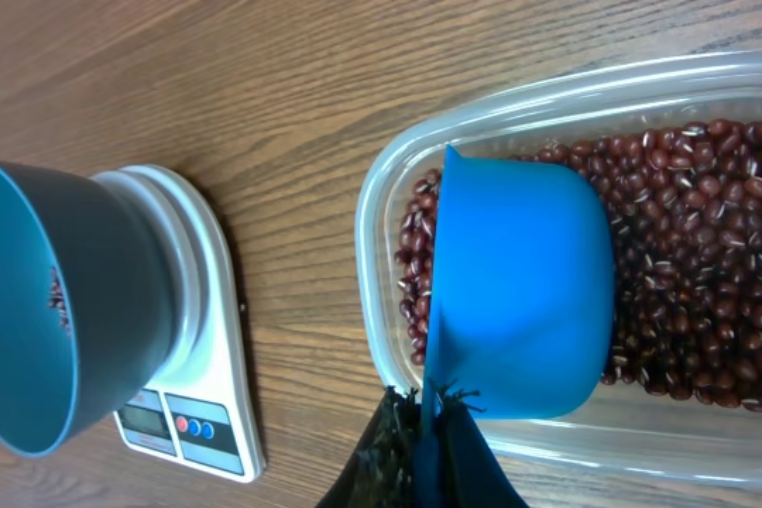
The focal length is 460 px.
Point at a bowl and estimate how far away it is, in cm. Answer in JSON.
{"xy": [76, 353], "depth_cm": 21.2}
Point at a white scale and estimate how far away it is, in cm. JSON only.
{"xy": [186, 424], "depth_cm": 32.4}
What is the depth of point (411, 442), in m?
0.070
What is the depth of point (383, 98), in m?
0.239
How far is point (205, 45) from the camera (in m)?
0.294
